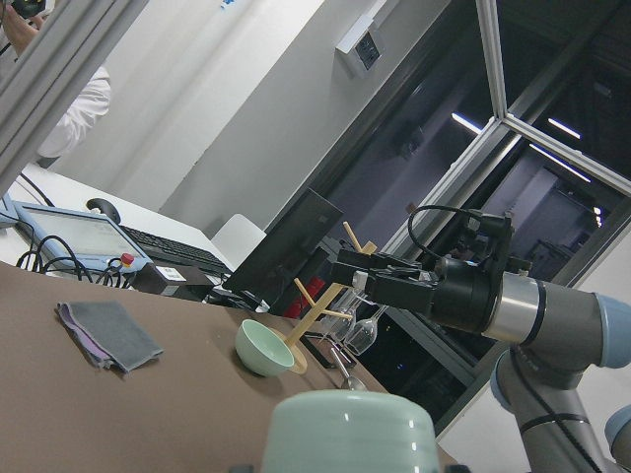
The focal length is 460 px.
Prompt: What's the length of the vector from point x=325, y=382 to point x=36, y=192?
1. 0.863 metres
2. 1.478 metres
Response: 1

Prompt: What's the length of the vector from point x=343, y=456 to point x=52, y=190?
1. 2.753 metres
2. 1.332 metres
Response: 2

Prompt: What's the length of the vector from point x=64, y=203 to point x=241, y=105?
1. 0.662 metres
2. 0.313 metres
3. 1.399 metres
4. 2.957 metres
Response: 3

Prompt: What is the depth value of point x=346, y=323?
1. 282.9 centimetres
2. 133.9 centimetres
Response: 2

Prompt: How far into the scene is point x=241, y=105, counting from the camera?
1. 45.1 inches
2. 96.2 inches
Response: 2

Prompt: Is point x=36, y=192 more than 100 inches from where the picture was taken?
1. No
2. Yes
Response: 1

